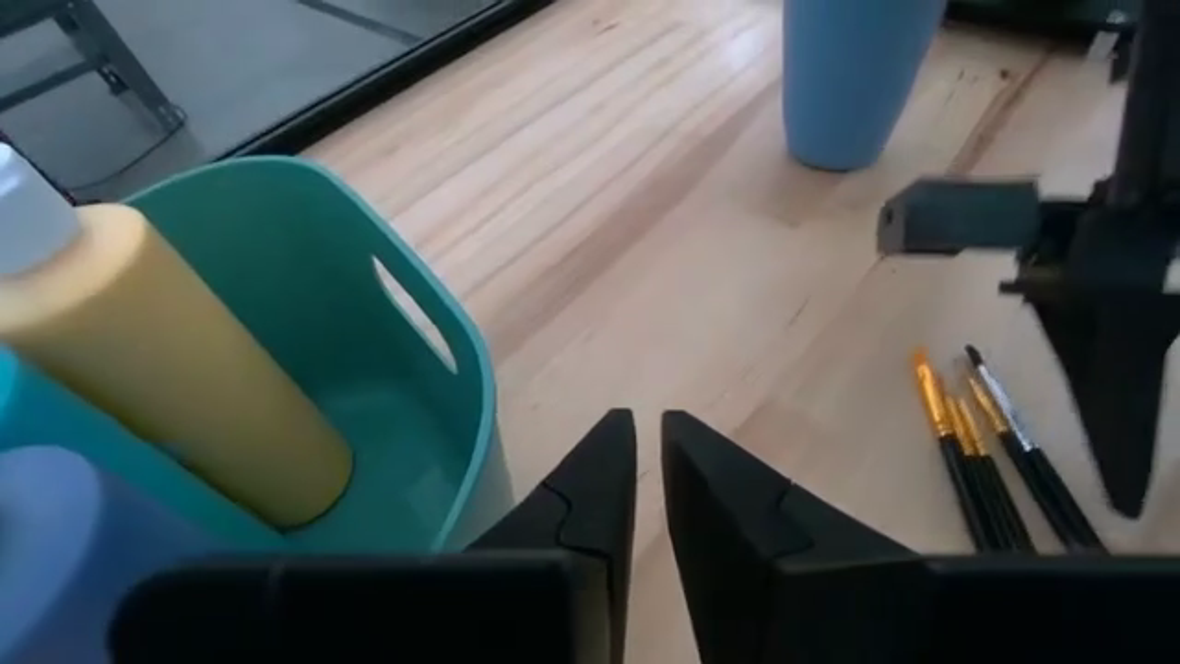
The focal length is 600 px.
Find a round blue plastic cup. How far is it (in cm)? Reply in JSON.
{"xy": [854, 39], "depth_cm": 28.5}
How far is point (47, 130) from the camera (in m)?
2.172
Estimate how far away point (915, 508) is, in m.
0.225
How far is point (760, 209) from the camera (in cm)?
34.0
